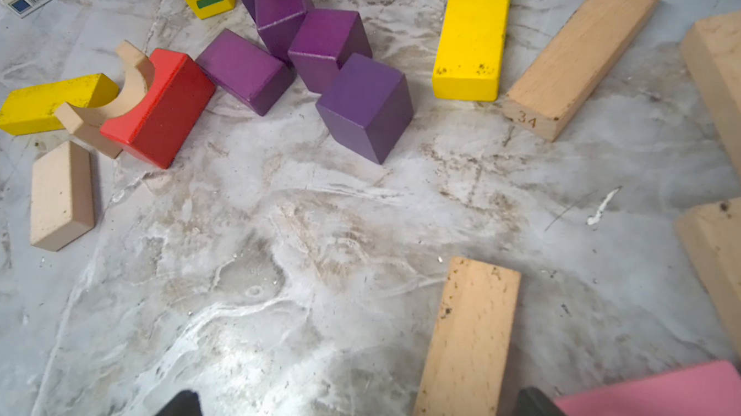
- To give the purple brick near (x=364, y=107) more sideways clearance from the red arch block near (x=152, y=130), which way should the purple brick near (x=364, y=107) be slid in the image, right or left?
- Right.
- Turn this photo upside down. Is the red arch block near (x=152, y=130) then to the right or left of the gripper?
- Right.
